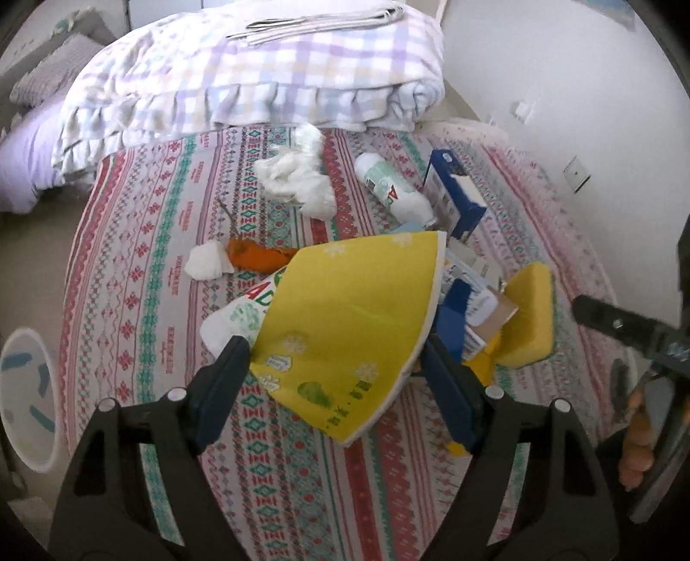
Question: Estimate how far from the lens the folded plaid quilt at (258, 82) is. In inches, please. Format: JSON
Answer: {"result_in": 8.9}

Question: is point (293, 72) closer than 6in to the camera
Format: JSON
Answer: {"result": false}

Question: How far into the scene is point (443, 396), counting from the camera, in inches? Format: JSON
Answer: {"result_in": 3.3}

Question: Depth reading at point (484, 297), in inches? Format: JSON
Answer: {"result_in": 6.2}

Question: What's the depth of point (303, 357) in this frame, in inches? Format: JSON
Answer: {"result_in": 4.6}

